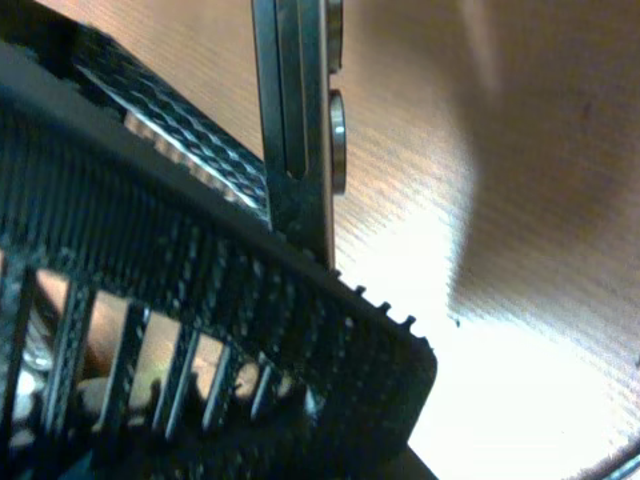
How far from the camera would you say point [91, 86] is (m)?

0.118

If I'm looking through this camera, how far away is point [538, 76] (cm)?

17.0

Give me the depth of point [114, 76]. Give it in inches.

4.7

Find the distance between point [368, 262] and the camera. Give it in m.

0.220

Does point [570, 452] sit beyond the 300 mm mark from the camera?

No

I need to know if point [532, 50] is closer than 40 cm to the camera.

Yes

